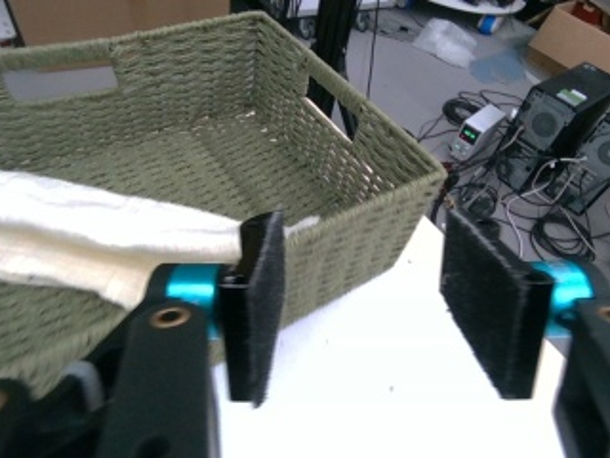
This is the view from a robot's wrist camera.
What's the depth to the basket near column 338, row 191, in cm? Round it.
41 centimetres.

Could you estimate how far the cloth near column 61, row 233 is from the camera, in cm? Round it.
31 centimetres.

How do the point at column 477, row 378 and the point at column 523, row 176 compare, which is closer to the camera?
The point at column 477, row 378.

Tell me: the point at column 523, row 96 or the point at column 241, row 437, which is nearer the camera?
The point at column 241, row 437.

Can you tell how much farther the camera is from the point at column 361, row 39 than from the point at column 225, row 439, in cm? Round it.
187 centimetres.

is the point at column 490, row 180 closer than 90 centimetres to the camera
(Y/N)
N.

